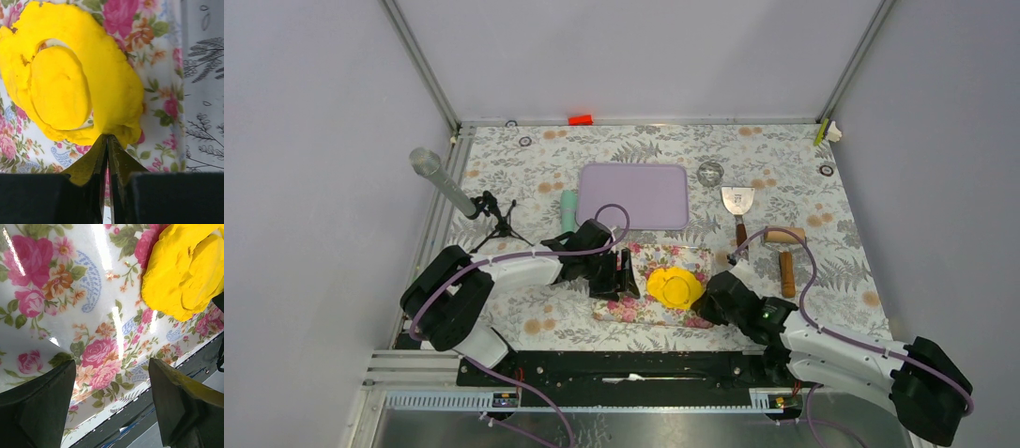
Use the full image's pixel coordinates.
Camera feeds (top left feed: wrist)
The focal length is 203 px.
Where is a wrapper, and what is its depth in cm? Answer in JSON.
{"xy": [58, 90], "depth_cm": 15.0}
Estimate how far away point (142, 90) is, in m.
0.128
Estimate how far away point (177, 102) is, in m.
0.122
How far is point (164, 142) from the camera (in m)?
0.133
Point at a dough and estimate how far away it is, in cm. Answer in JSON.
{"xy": [114, 80], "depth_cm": 12.9}
